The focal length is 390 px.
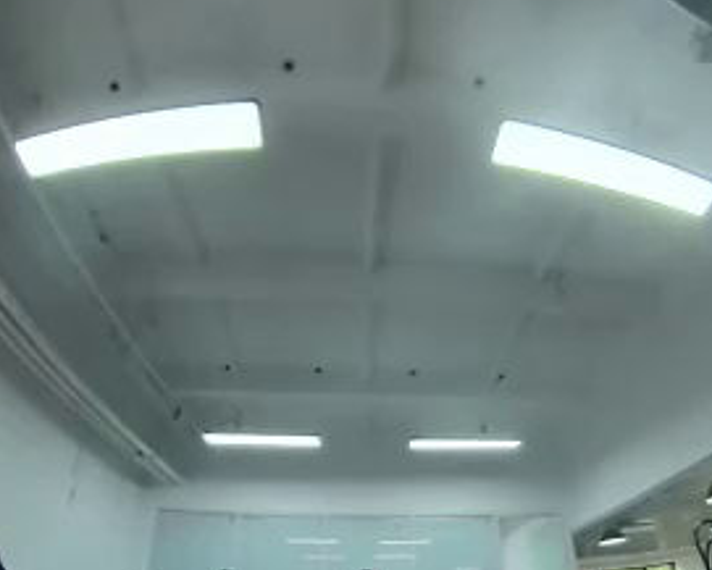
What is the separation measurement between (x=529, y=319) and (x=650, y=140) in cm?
202.6

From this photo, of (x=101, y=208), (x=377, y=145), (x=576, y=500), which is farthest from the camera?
(x=576, y=500)

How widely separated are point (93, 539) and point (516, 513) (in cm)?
520.4

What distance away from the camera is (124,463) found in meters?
4.370

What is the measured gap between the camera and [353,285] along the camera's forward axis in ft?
11.504

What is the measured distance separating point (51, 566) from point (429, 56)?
511.1 cm

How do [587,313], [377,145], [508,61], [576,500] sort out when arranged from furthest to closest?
[576,500]
[587,313]
[377,145]
[508,61]

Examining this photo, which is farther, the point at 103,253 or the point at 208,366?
the point at 208,366

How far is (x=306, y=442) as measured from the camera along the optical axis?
385.0cm

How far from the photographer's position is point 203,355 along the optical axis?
4506mm

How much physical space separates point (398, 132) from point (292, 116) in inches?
26.72

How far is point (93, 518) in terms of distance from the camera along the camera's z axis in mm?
3513

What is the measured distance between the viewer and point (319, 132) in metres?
2.776

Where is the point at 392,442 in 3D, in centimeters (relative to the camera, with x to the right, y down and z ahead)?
(48.7, 213.3, 510.8)

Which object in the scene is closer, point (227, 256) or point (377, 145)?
point (377, 145)

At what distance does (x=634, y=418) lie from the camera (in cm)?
349.8

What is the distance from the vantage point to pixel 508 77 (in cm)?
236.3

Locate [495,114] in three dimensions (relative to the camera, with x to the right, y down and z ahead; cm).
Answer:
(85.9, -114.6, 255.5)

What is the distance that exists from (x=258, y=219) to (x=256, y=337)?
146.1 centimetres

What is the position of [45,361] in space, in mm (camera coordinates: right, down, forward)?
(-2526, 442, 2838)

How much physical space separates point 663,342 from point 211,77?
4375 mm

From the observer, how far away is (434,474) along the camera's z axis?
4733mm

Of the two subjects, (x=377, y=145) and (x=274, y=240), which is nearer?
(x=377, y=145)
